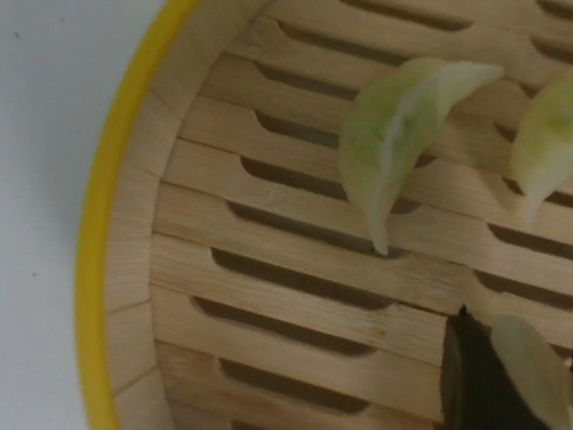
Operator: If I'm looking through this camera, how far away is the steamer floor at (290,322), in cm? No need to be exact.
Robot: 15
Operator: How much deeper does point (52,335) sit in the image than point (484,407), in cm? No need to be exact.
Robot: 10
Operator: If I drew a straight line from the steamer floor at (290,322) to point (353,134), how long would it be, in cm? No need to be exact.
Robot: 6
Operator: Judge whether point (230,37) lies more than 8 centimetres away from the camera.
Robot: Yes.
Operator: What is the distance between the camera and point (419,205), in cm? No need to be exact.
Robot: 15
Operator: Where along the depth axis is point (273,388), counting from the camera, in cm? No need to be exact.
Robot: 15
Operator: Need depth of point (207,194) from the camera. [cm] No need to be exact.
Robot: 16
